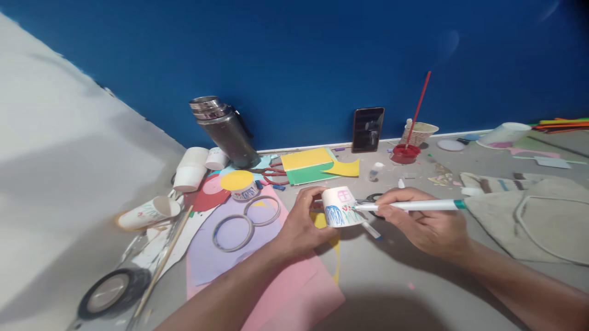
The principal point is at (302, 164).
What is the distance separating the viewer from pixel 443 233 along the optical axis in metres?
0.153

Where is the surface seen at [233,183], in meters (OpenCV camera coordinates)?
(-0.150, 0.055, 0.314)

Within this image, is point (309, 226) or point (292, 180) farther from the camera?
point (292, 180)

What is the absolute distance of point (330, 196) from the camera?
0.244 meters

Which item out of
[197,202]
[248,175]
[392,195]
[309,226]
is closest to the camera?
[392,195]

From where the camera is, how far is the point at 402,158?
0.400 m

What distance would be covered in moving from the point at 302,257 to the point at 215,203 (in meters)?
0.255

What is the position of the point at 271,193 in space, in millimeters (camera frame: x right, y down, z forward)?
(-78, 95, 361)

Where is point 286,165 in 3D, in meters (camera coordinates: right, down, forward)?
(-0.048, 0.005, 0.427)

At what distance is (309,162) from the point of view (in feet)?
1.401

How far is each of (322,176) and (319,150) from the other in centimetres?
13.6

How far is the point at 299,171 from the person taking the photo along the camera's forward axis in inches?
15.86

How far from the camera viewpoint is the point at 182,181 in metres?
0.380

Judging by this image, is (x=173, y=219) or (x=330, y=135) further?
(x=330, y=135)

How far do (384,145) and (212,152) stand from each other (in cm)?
54.4

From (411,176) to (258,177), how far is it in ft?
1.310

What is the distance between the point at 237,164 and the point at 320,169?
24.8 cm

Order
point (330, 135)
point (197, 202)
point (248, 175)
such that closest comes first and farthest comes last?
point (248, 175) < point (197, 202) < point (330, 135)

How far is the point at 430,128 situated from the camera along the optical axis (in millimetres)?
408

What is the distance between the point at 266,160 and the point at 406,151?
41.2 centimetres

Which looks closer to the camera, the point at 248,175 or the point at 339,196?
the point at 339,196

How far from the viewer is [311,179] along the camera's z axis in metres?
0.380

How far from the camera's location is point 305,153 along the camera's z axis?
0.463m
